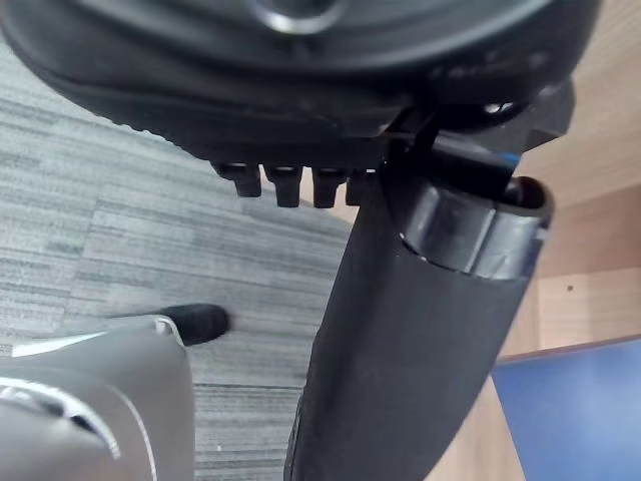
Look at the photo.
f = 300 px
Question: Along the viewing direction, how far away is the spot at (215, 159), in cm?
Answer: about 8.1 centimetres

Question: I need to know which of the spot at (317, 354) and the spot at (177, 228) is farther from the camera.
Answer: the spot at (177, 228)

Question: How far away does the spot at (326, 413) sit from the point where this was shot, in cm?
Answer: about 6.3 centimetres

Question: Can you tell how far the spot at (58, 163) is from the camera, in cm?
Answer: about 50.8 centimetres

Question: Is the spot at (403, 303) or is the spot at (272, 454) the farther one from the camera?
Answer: the spot at (272, 454)

